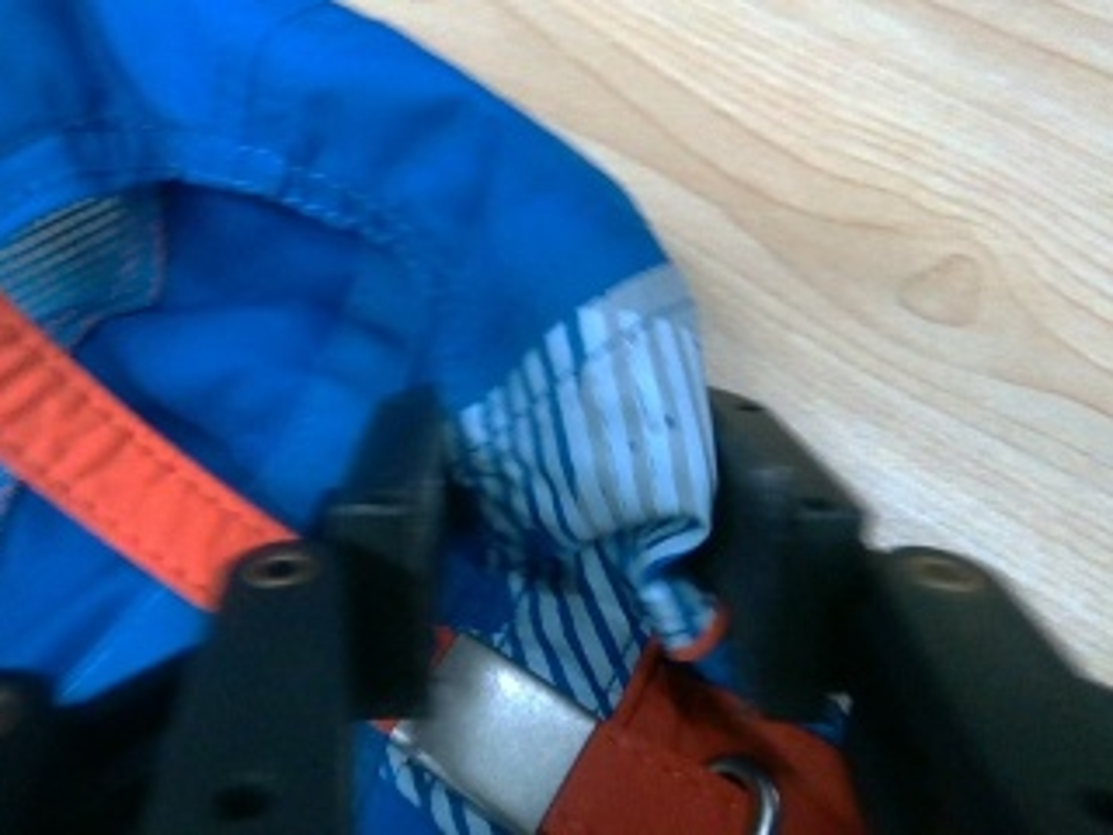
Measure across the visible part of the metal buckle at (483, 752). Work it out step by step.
Actual span ≈ 1.4 cm
Edges: (457, 792), (532, 679)
Span in the image = sqrt((532 - 457)^2 + (792 - 679)^2) = 136 px
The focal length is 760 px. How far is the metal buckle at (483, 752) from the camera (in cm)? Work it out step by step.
Depth = focal length * actual span / span in the image = 760 * 1.4 / 136 = 7.8 cm
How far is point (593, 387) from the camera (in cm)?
8.2
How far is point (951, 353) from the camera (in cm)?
11.9
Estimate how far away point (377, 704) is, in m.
0.076
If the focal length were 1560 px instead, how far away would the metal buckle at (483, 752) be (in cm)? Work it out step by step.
Depth = focal length * actual span / span in the image = 1560 * 1.4 / 136 = 16.1 cm
